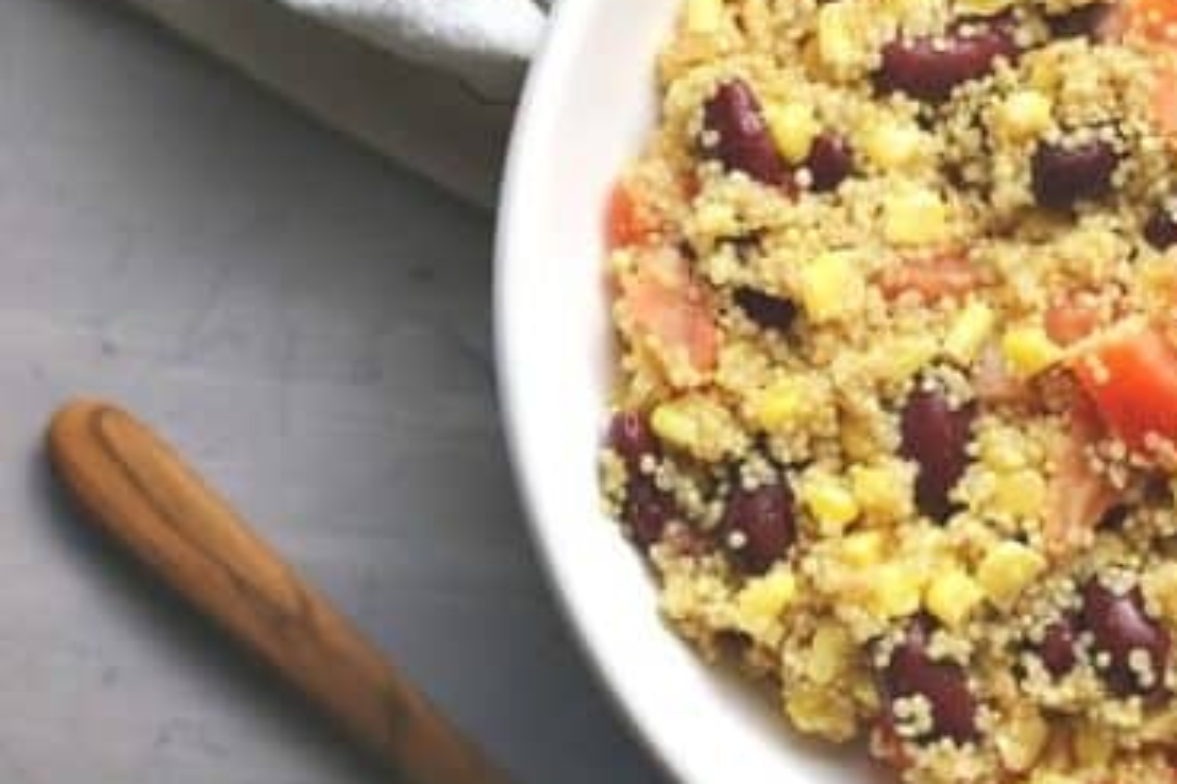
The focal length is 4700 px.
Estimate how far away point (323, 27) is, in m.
0.652
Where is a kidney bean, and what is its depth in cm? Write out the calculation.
Location: (936, 447)
Edges: (932, 387), (939, 521)
Size in pixels = √((939 − 932)² + (521 − 387)²) = 134 px
Real size ≈ 1.6 cm
Depth = focal length × real size / size in pixels = 4700 × 1.6 / 134 = 56.1 cm
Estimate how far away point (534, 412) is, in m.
0.577
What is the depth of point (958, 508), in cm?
57.0
